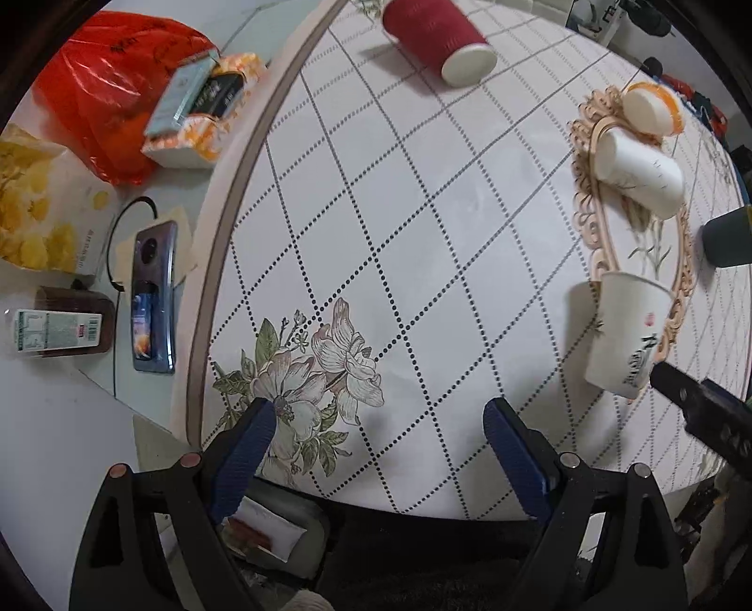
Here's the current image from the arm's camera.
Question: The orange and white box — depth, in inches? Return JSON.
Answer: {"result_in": 7.7}

